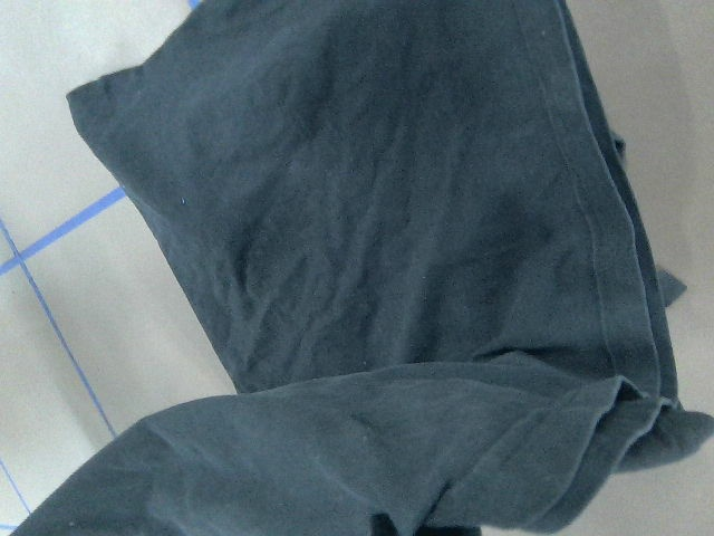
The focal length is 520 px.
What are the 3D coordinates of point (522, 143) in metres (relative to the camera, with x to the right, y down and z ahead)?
(0.087, -0.065, 0.272)

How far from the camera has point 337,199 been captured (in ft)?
1.113

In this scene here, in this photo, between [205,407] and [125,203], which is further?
[125,203]

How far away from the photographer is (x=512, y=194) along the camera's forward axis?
28.3 cm

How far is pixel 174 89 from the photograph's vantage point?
1.190ft

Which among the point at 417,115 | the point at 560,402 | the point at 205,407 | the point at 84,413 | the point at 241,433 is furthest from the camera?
the point at 84,413

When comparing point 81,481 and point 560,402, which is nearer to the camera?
point 560,402

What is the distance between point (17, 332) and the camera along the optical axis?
0.638 meters

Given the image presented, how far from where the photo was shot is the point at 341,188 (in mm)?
334

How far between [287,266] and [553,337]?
0.190 m

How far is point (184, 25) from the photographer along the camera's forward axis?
13.46 inches

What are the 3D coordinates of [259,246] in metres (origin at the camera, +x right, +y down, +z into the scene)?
(-0.074, -0.015, 0.387)

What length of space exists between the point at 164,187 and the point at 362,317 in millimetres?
189

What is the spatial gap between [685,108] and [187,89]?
0.301 m

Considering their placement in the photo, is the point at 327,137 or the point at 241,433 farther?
the point at 327,137

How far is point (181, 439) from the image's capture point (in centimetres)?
25.6

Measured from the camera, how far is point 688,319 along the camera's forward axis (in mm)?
270

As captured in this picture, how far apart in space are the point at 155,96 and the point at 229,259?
12.9cm

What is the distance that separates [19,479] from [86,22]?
29.01 inches

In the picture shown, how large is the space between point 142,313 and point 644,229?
430 mm

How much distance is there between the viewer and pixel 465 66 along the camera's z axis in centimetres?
26.9

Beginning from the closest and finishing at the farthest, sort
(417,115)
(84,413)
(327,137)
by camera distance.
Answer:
(417,115)
(327,137)
(84,413)

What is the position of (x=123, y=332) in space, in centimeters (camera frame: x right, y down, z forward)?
(-23.9, 6.7, 52.5)
